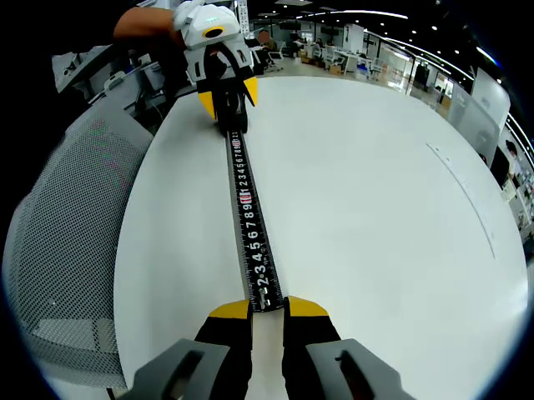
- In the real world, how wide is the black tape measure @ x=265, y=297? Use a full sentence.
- The black tape measure @ x=265, y=297 measures 2.4 cm across.
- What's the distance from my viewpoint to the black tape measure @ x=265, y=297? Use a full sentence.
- The distance from the camera to the black tape measure @ x=265, y=297 is 11.5 cm.
